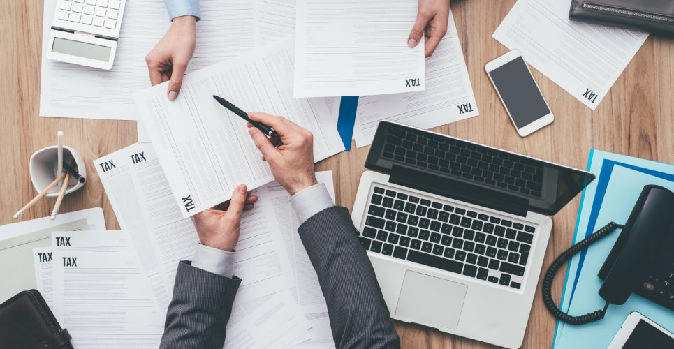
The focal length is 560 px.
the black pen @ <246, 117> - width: 0.011 m.
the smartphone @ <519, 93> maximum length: 0.136 m.
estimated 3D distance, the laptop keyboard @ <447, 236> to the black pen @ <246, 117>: 0.367 m.
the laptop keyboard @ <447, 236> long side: 0.265 m.
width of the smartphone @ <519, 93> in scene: 0.066 m.
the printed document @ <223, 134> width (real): 0.206 m.
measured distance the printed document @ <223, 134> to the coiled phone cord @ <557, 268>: 0.578 m.
